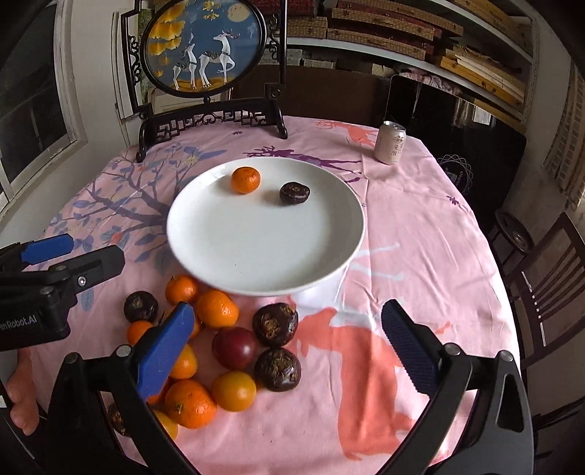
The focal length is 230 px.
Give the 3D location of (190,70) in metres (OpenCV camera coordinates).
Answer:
(-0.234, -0.396, 0.382)

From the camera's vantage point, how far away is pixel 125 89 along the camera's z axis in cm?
88.9

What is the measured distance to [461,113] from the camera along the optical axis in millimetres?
1629

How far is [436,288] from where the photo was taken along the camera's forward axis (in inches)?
9.22

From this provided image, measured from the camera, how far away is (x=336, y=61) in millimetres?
951

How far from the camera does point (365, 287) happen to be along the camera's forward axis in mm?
239

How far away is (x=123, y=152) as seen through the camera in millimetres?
466

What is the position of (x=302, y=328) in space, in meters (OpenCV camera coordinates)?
(0.012, 0.088, 0.207)

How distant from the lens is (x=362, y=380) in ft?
0.553

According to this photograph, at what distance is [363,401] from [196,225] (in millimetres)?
280

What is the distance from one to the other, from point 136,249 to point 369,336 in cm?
30.8

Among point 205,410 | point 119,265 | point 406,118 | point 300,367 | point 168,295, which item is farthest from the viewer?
point 406,118

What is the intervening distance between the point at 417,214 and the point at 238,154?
0.356m

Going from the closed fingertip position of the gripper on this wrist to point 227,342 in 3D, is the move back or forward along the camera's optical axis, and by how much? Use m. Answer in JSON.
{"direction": "forward", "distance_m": 0.034}

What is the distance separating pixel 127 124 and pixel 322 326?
161.9 cm

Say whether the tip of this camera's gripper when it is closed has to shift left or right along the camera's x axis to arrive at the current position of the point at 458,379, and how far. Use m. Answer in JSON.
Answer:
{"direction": "right", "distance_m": 0.052}

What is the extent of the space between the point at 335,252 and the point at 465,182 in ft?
4.069

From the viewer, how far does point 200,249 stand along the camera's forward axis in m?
0.254

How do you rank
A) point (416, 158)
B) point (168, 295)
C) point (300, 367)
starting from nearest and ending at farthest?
point (300, 367) → point (168, 295) → point (416, 158)

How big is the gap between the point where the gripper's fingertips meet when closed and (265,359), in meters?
0.076

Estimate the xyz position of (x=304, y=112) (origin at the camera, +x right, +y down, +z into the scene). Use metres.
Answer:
(0.075, -0.664, 1.052)

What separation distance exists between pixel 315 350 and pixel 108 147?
5.083 ft

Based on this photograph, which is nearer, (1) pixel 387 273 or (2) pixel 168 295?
(2) pixel 168 295

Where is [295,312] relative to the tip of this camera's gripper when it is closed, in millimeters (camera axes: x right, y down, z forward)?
(4, 33, 75)

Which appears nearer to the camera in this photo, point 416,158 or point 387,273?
point 387,273

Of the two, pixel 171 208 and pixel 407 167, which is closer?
pixel 171 208

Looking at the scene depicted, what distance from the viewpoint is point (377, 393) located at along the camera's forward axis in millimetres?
158
